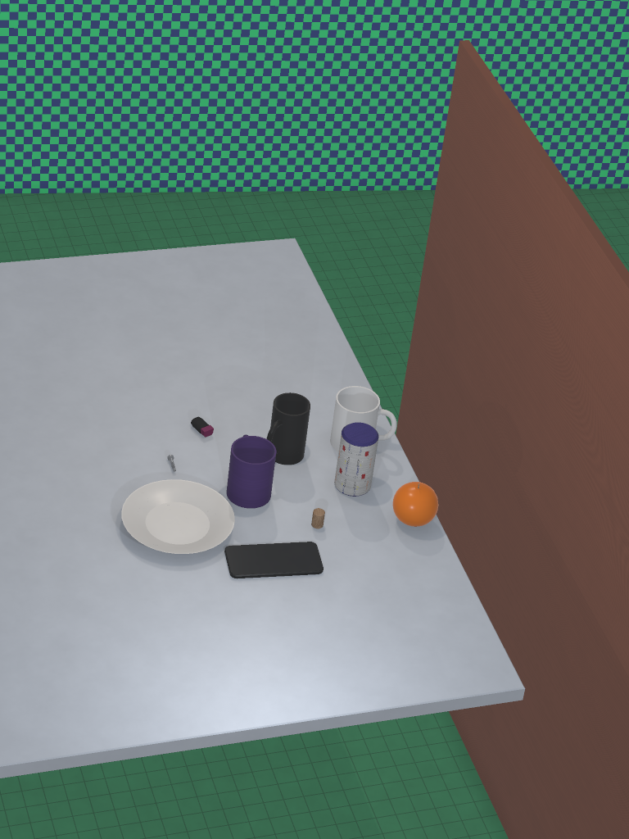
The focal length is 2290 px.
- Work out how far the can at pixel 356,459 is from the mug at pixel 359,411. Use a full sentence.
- As the crow flies, the can at pixel 356,459 to the mug at pixel 359,411 is 0.20 meters.
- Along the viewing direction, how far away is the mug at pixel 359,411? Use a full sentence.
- The distance between the lens and the mug at pixel 359,411 is 4.18 meters.
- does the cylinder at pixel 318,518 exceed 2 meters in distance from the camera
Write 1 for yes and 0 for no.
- 1
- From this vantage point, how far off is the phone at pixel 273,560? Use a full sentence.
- Measured from the camera, the phone at pixel 273,560 is 3.90 meters away.
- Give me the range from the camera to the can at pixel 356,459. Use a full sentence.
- In this image, the depth of the can at pixel 356,459 is roughly 4.01 meters.
